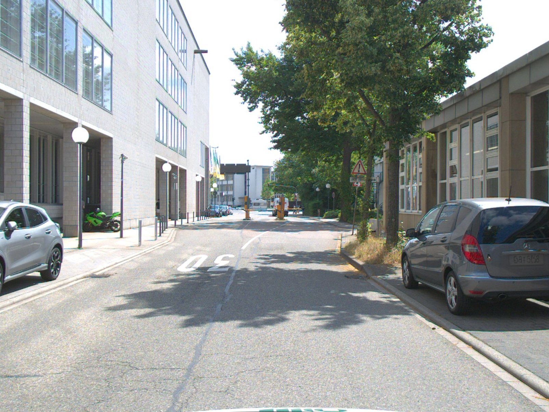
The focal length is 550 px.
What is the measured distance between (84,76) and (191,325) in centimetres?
2181

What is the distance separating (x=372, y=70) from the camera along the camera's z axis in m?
11.3

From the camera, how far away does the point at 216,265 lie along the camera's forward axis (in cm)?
1403

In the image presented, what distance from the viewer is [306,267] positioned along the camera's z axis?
13.9 m

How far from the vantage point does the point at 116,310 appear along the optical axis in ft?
26.9

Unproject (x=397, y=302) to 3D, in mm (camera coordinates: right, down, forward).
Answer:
(2009, 1499, 9066)

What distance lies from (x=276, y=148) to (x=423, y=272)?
35.2m

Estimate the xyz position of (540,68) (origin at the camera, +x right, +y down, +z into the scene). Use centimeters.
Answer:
(620, -304, 1291)

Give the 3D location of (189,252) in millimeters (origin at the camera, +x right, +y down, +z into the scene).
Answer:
(-2767, 1435, 18067)

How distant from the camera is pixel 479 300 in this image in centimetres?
786

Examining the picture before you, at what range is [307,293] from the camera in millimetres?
9822

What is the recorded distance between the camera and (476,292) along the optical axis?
7.52 metres

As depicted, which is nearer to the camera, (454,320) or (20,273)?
(454,320)

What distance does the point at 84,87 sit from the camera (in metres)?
26.0

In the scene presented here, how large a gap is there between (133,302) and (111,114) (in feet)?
72.3

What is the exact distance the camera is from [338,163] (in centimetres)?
5373

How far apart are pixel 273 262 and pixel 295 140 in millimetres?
28296

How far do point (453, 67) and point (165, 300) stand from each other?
832 cm

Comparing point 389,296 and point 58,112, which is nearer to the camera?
point 389,296

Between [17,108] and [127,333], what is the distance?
14.4 meters

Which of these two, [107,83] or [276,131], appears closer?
[107,83]

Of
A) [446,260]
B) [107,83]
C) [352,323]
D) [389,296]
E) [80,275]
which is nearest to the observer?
[352,323]

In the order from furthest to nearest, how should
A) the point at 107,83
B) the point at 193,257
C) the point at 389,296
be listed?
the point at 107,83 > the point at 193,257 > the point at 389,296
